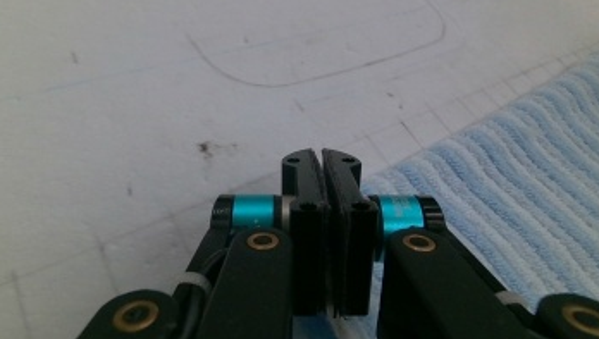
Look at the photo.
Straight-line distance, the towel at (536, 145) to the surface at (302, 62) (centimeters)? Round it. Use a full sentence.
The direct distance between the towel at (536, 145) and the surface at (302, 62) works out to 11 cm.
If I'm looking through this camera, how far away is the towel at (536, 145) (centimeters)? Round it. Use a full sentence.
In camera coordinates, the towel at (536, 145) has a depth of 18 cm.
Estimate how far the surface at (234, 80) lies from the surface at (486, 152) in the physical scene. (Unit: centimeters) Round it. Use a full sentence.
The segment joining the surface at (486, 152) and the surface at (234, 80) has a length of 11 cm.
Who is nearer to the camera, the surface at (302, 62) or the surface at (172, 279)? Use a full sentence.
Of the surface at (302, 62) and the surface at (172, 279), the one in front from the camera's view is the surface at (172, 279).
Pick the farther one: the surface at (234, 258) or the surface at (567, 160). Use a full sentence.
Looking at the surface at (234, 258) and the surface at (567, 160), the one further back is the surface at (567, 160).
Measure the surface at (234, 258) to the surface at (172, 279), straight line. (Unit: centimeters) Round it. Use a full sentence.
The 3D distance between the surface at (234, 258) and the surface at (172, 279) comes to 4 cm.
